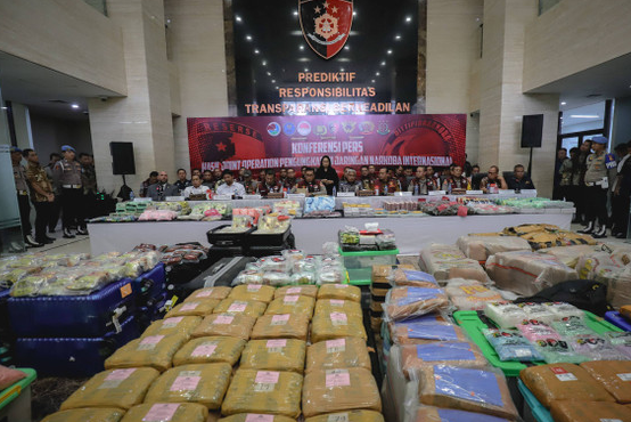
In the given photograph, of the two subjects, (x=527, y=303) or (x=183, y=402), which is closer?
(x=183, y=402)

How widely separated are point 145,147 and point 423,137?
6.70 m

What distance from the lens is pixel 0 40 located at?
15.3ft

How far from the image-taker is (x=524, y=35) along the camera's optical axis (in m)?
6.90

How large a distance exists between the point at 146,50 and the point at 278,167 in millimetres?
3780

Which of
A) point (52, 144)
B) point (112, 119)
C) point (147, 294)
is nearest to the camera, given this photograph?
point (147, 294)

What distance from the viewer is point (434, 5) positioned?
8.57 meters

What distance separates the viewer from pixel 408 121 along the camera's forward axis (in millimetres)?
8360

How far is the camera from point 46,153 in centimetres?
999

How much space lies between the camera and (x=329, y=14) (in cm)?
852

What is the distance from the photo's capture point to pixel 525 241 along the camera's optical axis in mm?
2859

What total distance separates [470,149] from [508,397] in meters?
9.05

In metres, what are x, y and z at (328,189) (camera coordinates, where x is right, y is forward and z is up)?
(0.29, 6.61, 0.42)

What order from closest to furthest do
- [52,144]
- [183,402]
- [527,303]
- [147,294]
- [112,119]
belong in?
[183,402]
[527,303]
[147,294]
[112,119]
[52,144]

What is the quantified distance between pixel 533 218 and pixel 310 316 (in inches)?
166

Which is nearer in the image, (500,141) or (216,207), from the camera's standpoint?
(216,207)

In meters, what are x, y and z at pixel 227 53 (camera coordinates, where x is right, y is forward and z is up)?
(-2.35, 8.93, 4.24)

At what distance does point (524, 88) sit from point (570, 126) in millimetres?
4346

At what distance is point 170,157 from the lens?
815cm

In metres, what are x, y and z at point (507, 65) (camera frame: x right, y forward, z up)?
(4.31, 7.05, 3.23)

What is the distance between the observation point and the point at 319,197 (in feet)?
15.8

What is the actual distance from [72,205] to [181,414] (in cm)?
752

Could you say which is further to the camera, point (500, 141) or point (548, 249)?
point (500, 141)
